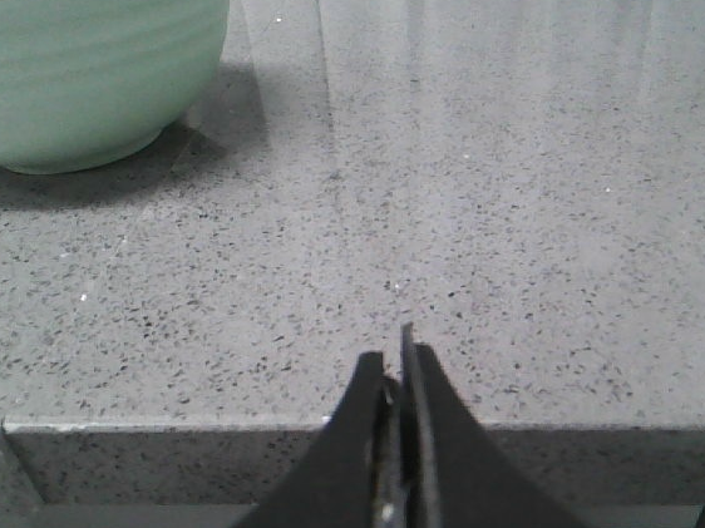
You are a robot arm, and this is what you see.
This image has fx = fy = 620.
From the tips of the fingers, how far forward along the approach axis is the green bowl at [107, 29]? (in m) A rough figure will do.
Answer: 0.16
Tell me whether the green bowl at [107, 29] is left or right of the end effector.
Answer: left
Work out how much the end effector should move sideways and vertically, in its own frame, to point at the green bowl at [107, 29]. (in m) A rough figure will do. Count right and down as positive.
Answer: [-0.11, -0.06]
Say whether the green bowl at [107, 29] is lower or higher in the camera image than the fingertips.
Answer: higher
